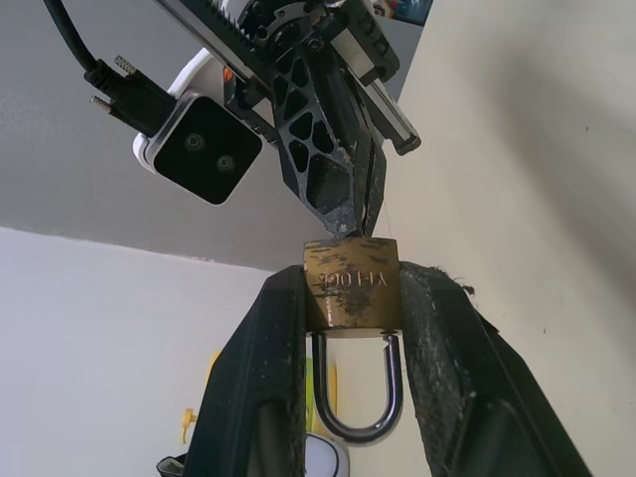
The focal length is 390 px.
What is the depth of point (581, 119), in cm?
20.3
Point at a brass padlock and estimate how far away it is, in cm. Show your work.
Pixel: (353, 284)
Edge pixels: (349, 239), (354, 328)
Span in the image = sqrt((354 - 349)^2 + (328 - 239)^2) = 89 px
Real span: about 2.2 cm
Depth = focal length * real span / span in the image = 390 * 2.2 / 89 = 9.6 cm
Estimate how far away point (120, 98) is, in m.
0.148
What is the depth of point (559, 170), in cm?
21.3
